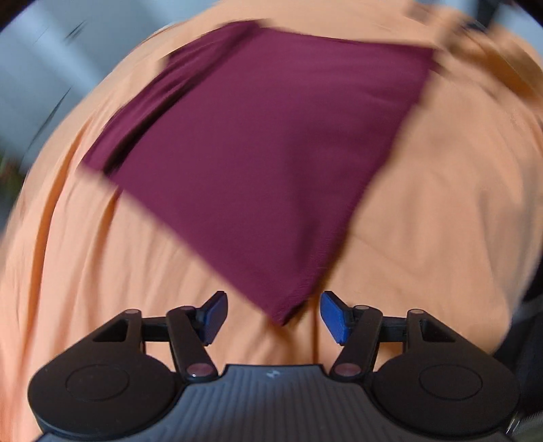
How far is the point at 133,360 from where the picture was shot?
59 mm

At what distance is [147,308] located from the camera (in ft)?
0.793

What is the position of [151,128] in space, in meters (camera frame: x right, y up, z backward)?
(-0.204, 0.181, -0.362)

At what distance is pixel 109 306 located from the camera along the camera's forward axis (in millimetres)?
262

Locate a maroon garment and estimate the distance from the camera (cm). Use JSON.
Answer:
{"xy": [265, 143], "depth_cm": 25.8}

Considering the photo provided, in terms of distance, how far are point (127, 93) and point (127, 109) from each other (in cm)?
12.0

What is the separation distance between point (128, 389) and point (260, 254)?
0.175 metres

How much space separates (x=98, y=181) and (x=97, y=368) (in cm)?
42.9

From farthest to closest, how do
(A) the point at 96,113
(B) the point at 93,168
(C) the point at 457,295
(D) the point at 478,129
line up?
(A) the point at 96,113 > (B) the point at 93,168 > (D) the point at 478,129 > (C) the point at 457,295

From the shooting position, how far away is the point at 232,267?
0.730 feet

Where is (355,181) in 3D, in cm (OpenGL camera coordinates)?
(7.4, 5.1, -22.0)

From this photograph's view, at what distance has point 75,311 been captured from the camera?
27.5 centimetres

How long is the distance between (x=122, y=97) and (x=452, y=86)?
664 mm

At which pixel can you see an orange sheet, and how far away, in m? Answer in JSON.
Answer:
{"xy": [85, 272], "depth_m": 0.292}

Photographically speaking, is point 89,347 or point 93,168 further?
point 93,168

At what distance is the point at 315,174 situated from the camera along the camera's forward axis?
9.07 inches

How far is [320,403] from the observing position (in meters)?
0.049

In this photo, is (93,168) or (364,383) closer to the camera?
(364,383)

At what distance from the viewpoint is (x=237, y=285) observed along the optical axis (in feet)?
0.707
